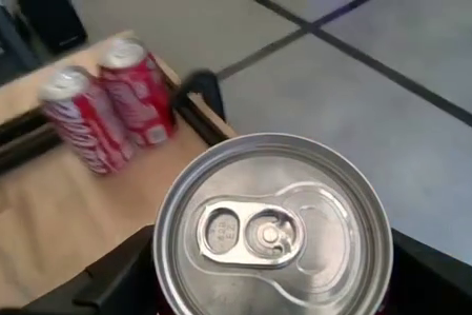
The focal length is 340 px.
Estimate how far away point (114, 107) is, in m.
0.37
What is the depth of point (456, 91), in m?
1.59
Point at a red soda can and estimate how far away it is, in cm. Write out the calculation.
Pixel: (130, 75)
Edge pixels: (112, 41), (163, 140)
Apparent size = √((163 - 112)² + (140 - 41)²) = 111 px
Physical size ≈ 12.1 cm
Depth = focal length · physical size / apparent size = 340 · 12.1 / 111 = 37.1 cm
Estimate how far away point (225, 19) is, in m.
2.11
